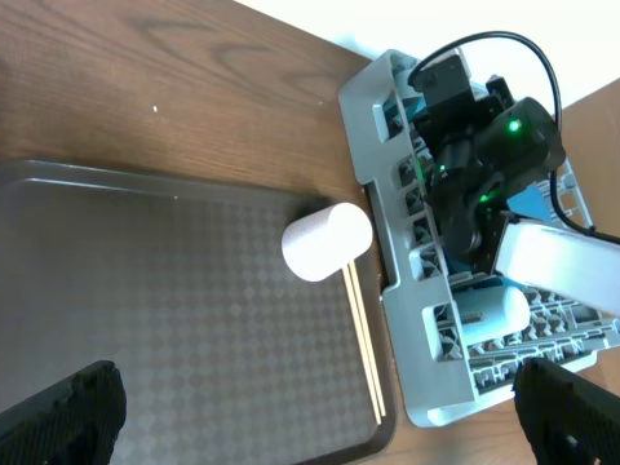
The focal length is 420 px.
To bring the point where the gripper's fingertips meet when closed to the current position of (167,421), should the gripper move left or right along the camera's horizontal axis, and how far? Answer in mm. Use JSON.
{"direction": "left", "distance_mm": 122}

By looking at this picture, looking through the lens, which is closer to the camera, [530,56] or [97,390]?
[97,390]

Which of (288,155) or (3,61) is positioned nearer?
(3,61)

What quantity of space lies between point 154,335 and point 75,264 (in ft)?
0.294

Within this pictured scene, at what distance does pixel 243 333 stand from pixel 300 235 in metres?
0.119

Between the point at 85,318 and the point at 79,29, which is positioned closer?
the point at 85,318

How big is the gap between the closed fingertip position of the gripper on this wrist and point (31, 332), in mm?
316

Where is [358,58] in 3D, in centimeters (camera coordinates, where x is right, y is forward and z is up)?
(8.1, 69.8, 28.9)

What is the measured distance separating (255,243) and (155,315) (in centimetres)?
13.1

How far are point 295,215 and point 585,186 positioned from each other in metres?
0.705

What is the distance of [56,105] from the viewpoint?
0.393 m

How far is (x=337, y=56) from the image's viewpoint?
66.8 cm

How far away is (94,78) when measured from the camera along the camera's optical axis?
42.4 cm

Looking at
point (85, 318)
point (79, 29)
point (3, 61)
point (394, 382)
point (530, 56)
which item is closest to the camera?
point (85, 318)

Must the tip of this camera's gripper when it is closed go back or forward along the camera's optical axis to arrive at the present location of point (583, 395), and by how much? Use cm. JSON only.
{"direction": "back", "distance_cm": 2.2}

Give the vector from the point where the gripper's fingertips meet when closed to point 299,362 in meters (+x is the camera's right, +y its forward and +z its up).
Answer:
(-0.012, 0.349, -0.104)

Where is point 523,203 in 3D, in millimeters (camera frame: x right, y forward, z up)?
(303, 587, 41)

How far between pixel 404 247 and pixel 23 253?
1.289 ft

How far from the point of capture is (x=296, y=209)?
0.510 meters

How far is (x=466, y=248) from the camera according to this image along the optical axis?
15.93 inches

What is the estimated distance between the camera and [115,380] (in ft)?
0.311

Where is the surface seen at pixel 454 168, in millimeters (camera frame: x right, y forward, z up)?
(149, 432, 66)

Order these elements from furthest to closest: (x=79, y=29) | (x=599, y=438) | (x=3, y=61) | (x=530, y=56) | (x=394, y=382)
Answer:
(x=530, y=56) → (x=394, y=382) → (x=79, y=29) → (x=3, y=61) → (x=599, y=438)

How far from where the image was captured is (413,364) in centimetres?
50.0

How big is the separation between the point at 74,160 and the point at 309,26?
16.40 inches

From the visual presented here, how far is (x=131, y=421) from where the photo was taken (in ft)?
1.117

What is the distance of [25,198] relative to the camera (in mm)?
351
